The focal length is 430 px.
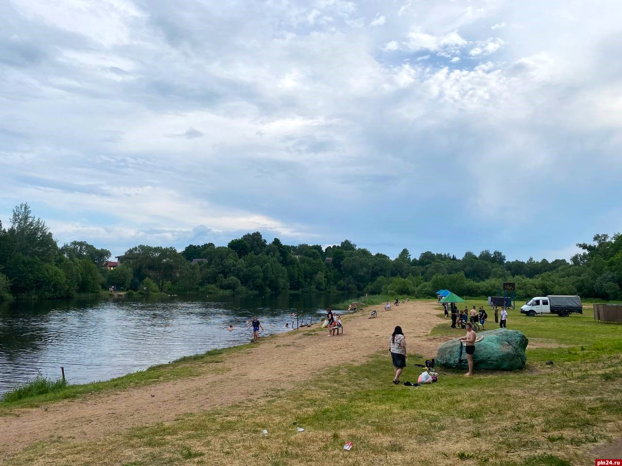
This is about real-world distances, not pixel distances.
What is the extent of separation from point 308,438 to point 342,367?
29.8ft

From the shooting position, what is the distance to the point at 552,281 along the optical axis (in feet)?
256

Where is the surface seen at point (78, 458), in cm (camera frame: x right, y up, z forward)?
(-460, -449, 848)

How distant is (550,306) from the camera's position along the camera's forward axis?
45188 millimetres

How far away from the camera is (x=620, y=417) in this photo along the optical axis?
26.6 feet

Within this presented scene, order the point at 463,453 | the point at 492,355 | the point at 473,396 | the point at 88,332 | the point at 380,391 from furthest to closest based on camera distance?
the point at 88,332, the point at 492,355, the point at 380,391, the point at 473,396, the point at 463,453

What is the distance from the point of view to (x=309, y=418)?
10.5 meters

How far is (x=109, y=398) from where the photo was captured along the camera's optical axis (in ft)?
48.6

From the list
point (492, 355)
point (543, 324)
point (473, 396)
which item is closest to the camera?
point (473, 396)

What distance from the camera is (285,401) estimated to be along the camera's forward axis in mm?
12555

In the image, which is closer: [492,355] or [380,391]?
[380,391]

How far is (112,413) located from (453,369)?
1208 centimetres

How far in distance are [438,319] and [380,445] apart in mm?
35924

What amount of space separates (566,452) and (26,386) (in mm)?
19413

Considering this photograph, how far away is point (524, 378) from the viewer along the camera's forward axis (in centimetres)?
1383

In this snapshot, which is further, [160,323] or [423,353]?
[160,323]

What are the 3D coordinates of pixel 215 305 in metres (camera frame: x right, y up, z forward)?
(-17.88, -13.53, 79.69)

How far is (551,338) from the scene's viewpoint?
24.7 m

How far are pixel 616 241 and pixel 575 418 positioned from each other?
283 ft

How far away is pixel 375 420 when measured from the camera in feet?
32.3

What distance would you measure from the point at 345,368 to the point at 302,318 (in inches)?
1565

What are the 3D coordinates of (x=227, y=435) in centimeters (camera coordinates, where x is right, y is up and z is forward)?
(-186, -449, 948)
